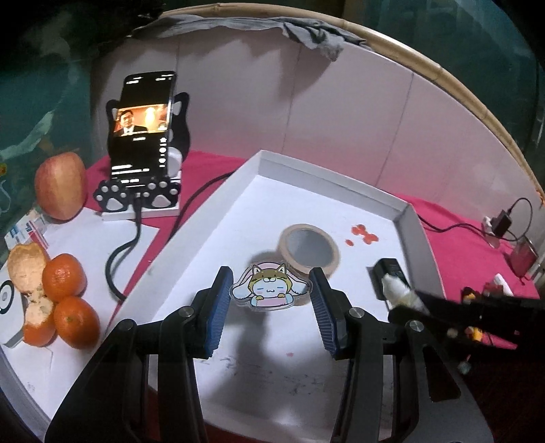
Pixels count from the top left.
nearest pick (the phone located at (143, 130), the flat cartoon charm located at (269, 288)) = flat cartoon charm
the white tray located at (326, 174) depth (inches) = 11.5
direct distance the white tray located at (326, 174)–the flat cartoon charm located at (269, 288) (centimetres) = 23.0
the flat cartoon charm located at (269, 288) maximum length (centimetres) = 4.1
